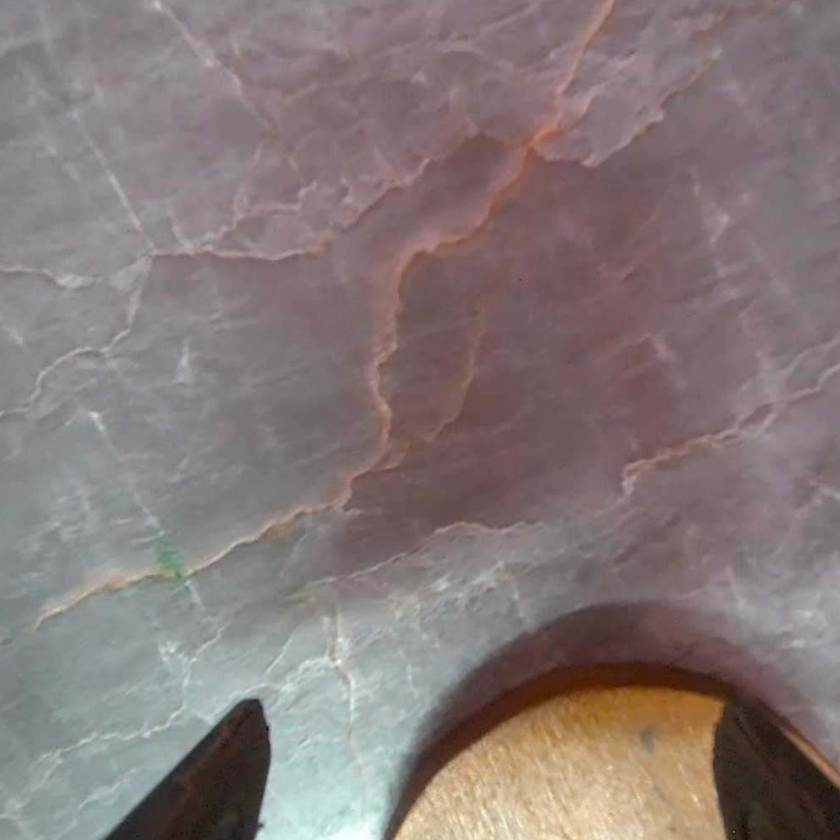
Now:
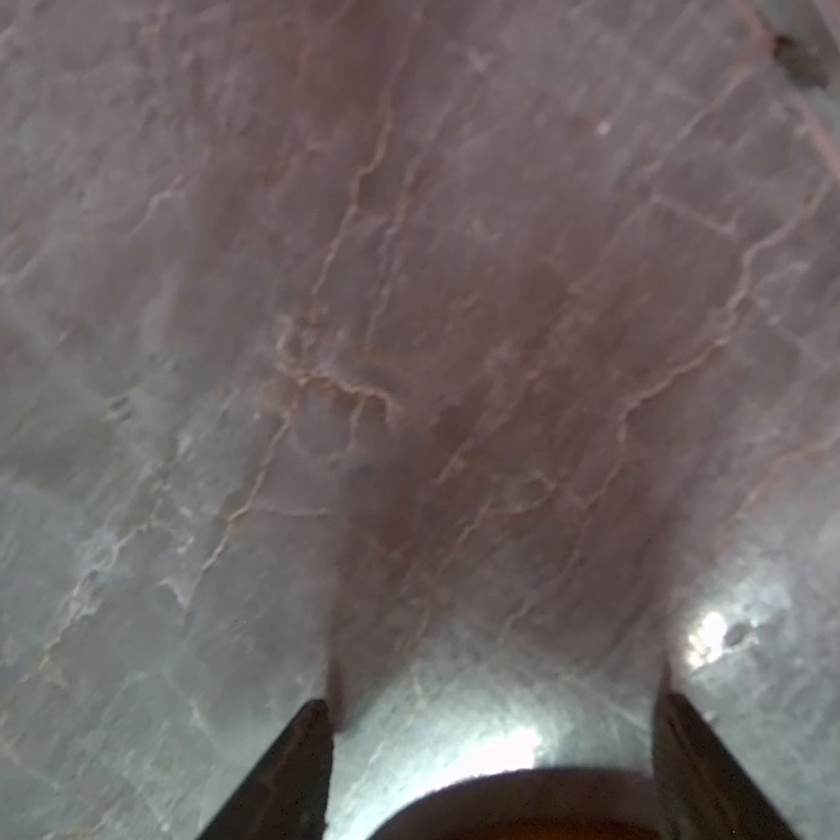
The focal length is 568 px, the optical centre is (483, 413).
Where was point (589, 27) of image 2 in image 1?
out of view
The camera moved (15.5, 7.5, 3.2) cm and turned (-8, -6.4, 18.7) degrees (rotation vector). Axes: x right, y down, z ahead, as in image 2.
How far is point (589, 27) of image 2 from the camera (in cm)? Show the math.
In image 1: out of view, so can't triangulate
Depth by eye ≈ 8.0 cm
